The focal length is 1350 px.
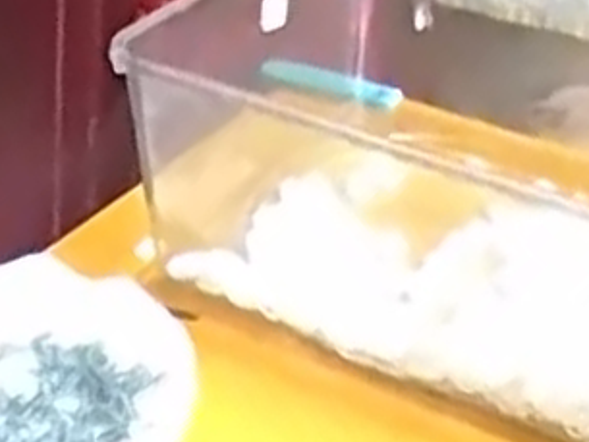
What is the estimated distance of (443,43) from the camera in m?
1.274

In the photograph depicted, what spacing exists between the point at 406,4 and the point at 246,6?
526 millimetres

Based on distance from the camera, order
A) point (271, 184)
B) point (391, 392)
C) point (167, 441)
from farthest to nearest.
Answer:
1. point (271, 184)
2. point (391, 392)
3. point (167, 441)

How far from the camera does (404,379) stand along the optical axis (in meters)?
0.661

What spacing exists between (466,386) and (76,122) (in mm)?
659

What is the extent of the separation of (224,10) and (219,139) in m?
0.143

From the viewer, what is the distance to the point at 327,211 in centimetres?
79.5

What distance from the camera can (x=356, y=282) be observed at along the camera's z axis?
0.734 m

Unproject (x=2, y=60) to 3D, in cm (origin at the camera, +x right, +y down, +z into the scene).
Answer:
(-25.1, -13.8, 114.5)

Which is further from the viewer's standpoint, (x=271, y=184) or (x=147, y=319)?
(x=271, y=184)

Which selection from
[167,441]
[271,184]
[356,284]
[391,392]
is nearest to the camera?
[167,441]

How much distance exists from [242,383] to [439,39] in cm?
68.6

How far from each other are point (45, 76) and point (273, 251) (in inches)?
19.58

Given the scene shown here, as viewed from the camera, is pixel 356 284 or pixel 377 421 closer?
pixel 377 421

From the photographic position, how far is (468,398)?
0.650 m

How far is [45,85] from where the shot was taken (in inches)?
46.57

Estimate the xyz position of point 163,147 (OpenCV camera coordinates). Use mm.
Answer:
(-83, -47, 854)

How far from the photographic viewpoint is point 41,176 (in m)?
1.250

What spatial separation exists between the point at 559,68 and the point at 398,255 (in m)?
0.553

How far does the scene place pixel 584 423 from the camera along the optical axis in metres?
0.624

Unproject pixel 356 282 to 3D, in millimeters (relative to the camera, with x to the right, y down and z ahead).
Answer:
(33, 33, 734)

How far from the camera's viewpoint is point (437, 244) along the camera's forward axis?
2.508ft

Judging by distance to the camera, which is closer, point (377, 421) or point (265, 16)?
point (377, 421)
